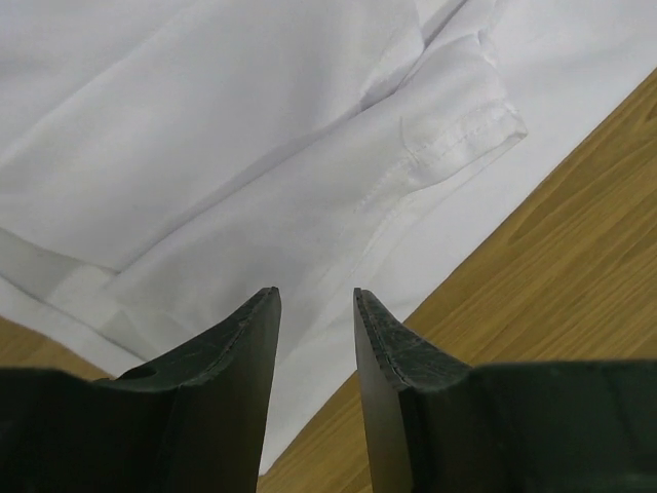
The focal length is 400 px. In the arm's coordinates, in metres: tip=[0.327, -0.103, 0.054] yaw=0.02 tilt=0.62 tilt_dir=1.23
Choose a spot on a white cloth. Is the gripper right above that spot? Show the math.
White cloth: at (309, 204)
Going straight down, the gripper lands at: (302, 271)
Offset right in the picture ~ 0.004 m
Offset up in the picture ~ 0.029 m
Picture right, in the arm's axes = (cos(yaw), sin(yaw)) = (cos(0.02), sin(0.02)) = (1.000, 0.020)
Picture up, in the arm's axes = (-sin(yaw), cos(yaw)) = (-0.020, 1.000)
Move = offset right * picture right + offset up * picture up = 0.004 * (1.000, 0.020) + 0.029 * (-0.020, 1.000) = (0.003, 0.029) m
Target = tip + move = (0.327, -0.103) + (0.003, 0.029) = (0.330, -0.074) m
Length of the move = sqrt(0.003**2 + 0.029**2) = 0.029 m
Lined up (within 0.02 m)? 0.029 >= 0.02, so no
